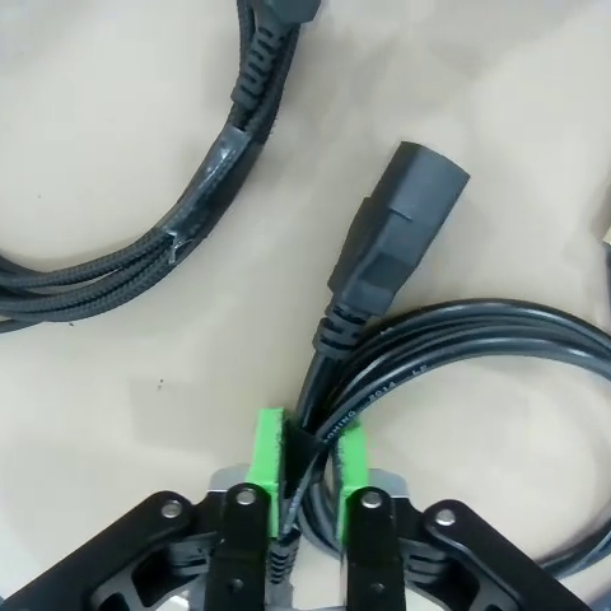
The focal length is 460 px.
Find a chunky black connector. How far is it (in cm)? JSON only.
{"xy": [396, 223], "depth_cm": 10.5}
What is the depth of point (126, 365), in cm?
15.0
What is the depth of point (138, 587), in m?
0.08
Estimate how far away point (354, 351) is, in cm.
13.3
